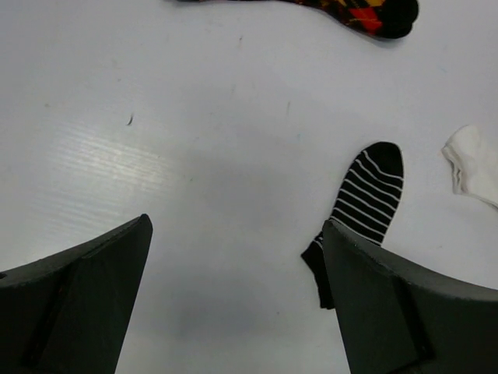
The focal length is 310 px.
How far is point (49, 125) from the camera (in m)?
0.26
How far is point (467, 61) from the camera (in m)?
0.43
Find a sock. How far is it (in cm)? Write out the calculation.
Location: (471, 156)
Edge pixels: (469, 125), (469, 195)
Size in the image = 195 − 125 = 70 px
Physical size ≈ 9.6 cm
Depth = focal length × physical size / size in the image = 310 × 9.6 / 70 = 42.5 cm
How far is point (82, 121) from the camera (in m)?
0.27
